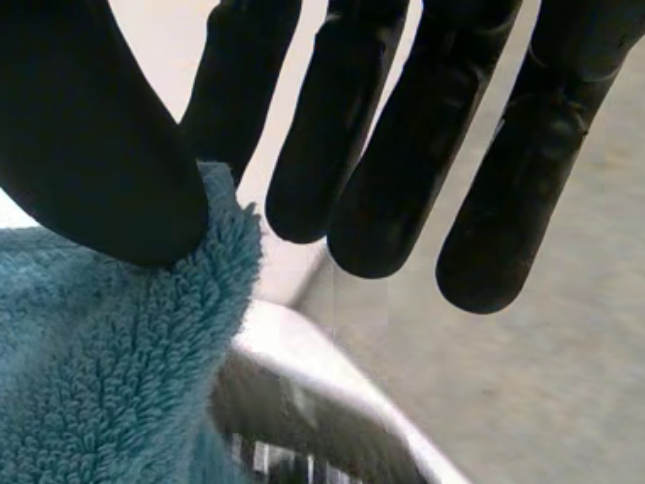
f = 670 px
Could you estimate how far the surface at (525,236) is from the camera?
Approximately 11.7 centimeters.
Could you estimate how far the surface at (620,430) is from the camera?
Approximately 71.9 centimeters.
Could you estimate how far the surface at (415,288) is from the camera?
Approximately 95.2 centimeters.
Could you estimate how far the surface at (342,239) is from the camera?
Approximately 13.0 centimeters.
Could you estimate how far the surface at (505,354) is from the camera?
Approximately 83.3 centimeters.
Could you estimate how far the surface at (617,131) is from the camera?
Approximately 81.2 centimeters.
